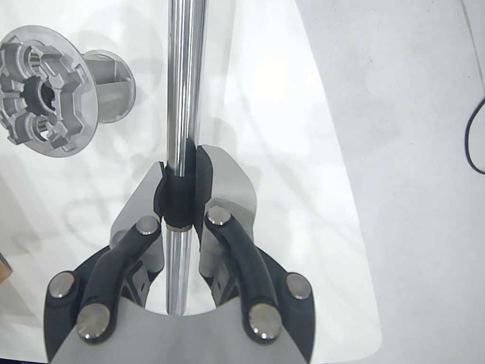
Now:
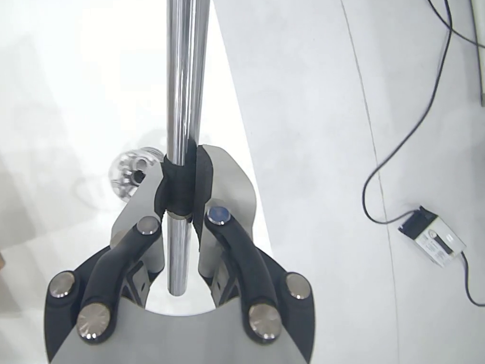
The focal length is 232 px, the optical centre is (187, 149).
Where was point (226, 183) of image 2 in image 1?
moved
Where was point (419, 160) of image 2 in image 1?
out of view
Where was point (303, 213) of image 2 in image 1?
[382, 169]
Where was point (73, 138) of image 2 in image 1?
hidden
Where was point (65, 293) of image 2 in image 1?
on the gripper
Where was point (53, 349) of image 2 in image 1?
on the gripper
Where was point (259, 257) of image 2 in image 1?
on the gripper
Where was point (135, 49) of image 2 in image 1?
out of view
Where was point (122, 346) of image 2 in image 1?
on the gripper
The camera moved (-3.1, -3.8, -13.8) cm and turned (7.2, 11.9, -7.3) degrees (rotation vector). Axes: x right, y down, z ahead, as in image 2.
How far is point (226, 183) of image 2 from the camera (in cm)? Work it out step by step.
Match in image 1: it moved, so can't triangulate
Estimated depth ≈ 8.7 cm
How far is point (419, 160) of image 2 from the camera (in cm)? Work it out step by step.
Match in image 1: out of view, so can't triangulate
Estimated depth ≈ 79.2 cm
